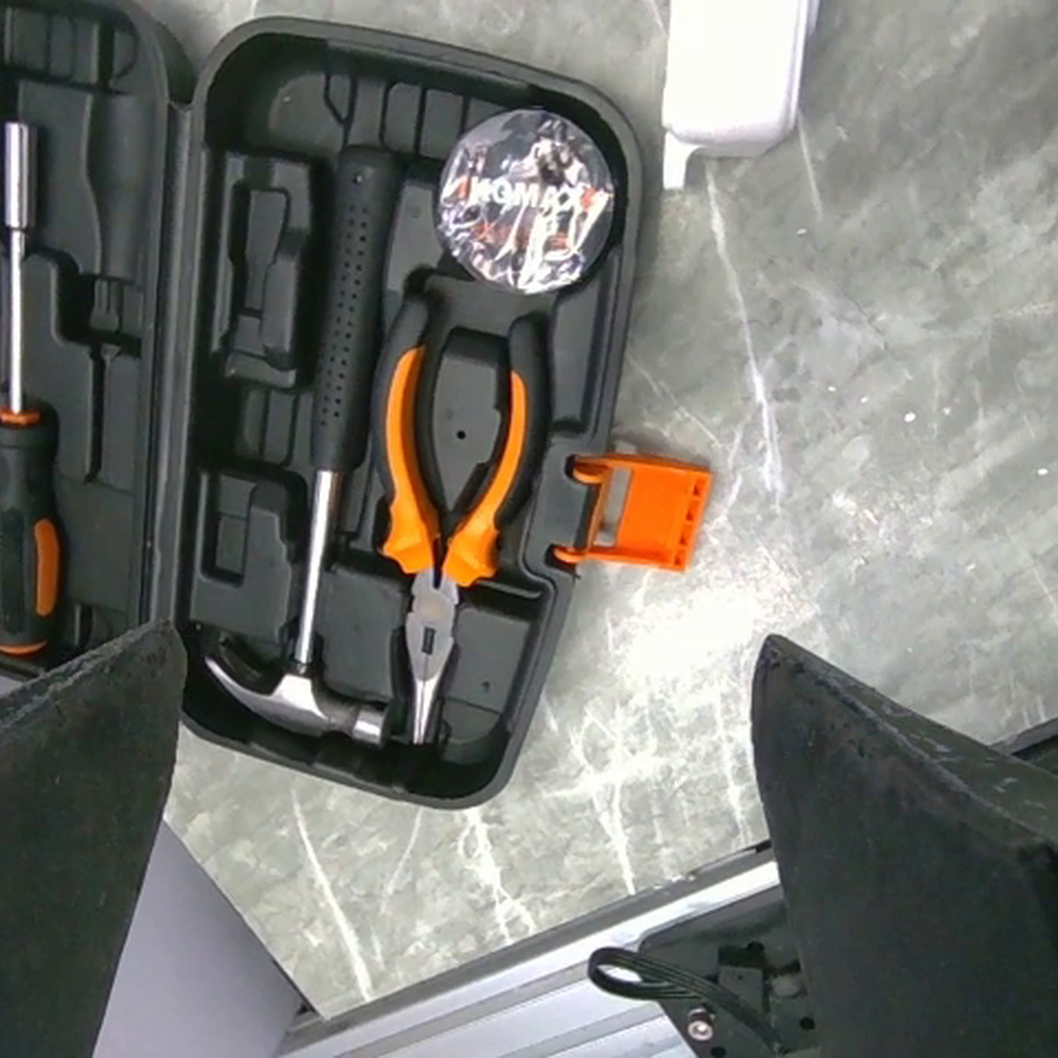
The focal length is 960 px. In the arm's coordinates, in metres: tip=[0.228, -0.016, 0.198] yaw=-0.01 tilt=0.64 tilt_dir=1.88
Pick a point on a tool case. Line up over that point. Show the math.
Tool case: pixel (195, 153)
Spot straight below the gripper: (604, 454)
Gap right in the image ≈ -0.130 m
Gap up in the image ≈ 0.090 m
Image right, in the arm's axes = (cos(yaw), sin(yaw)) = (cos(-0.01), sin(-0.01)) = (1.000, -0.010)
Image up, in the arm's axes = (-sin(yaw), cos(yaw)) = (0.010, 1.000)
Move = gap right × image right + gap up × image up = -0.130 × (1.000, -0.010) + 0.090 × (0.010, 1.000) = (-0.129, 0.091) m
Goal = tip + move = (0.228, -0.016) + (-0.129, 0.091) = (0.099, 0.075) m
Distance to move = √((-0.129)² + 0.091²) = 0.158 m
Already lined up (within 0.02 m)? 0.158 ≥ 0.02, so no
